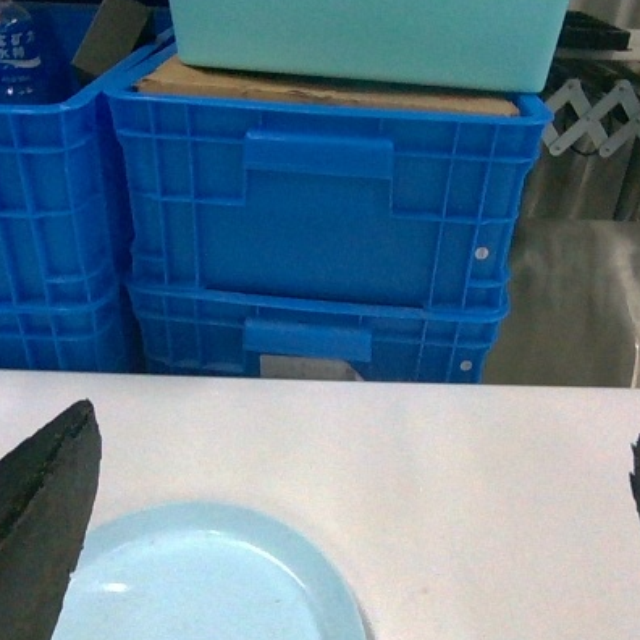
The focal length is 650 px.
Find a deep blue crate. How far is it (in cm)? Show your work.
Pixel: (335, 202)
Opposite edges: (130, 193), (520, 202)
Apparent size = √((520 − 130)² + (202 − 193)²) = 390 px
Actual size ≈ 29.1 cm
Depth = focal length × actual size / apparent size = 650 × 29.1 / 390 = 48.5 cm
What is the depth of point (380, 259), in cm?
50.7
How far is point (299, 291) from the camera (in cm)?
52.6
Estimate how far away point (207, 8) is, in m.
0.511
